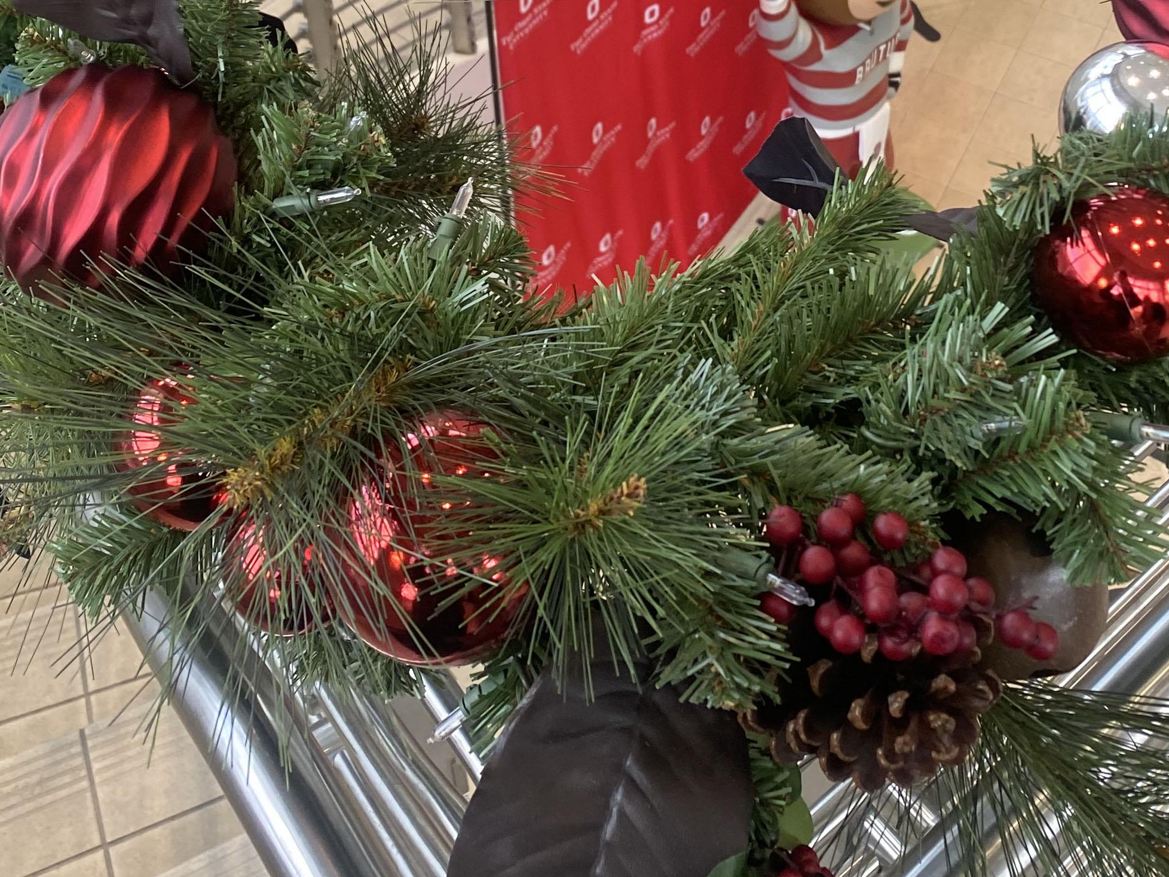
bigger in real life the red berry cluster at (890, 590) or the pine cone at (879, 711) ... the red berry cluster
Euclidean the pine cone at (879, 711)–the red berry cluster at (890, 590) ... 5.1 centimetres
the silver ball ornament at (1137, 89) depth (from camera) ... 92.5 centimetres
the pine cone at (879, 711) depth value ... 67.9 centimetres
